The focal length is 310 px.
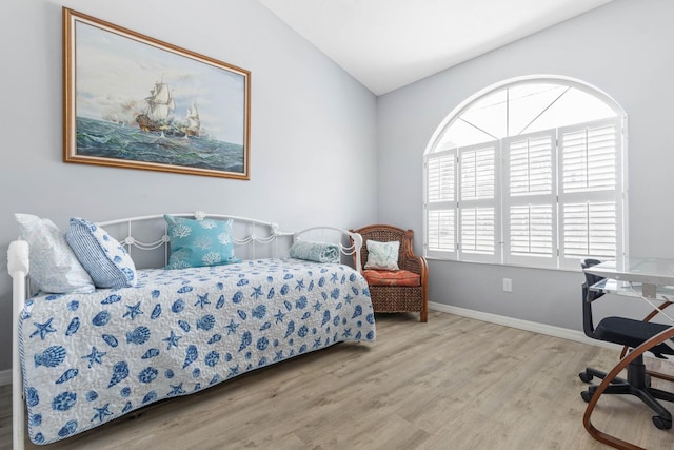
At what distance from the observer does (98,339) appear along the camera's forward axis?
126 centimetres

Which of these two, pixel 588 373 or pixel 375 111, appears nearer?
pixel 588 373

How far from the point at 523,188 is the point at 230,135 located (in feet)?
8.29

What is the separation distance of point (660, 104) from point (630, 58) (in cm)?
39

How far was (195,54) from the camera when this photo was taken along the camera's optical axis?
7.75 ft

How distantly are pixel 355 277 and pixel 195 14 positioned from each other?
7.75ft

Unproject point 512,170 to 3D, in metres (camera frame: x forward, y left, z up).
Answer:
(2.70, -1.54, 0.48)

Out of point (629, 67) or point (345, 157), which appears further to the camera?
point (345, 157)

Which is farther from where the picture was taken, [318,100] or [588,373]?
[318,100]

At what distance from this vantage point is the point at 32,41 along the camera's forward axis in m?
1.79

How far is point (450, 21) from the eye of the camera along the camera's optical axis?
8.17 feet

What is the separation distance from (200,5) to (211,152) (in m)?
1.13

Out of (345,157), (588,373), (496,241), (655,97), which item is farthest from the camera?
(345,157)

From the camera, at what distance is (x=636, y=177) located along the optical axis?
2.10 meters

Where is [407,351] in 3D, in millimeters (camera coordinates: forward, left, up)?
(2156, -492, -887)

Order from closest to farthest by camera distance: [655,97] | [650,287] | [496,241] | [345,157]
[650,287] → [655,97] → [496,241] → [345,157]

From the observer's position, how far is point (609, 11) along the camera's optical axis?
2199 mm

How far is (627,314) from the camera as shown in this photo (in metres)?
2.12

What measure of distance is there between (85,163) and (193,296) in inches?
48.4

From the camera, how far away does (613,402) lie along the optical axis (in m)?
1.53

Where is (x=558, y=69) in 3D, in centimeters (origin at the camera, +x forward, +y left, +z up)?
(243, -176, 123)

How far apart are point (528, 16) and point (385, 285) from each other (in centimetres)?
244

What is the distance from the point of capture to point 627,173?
2139 millimetres
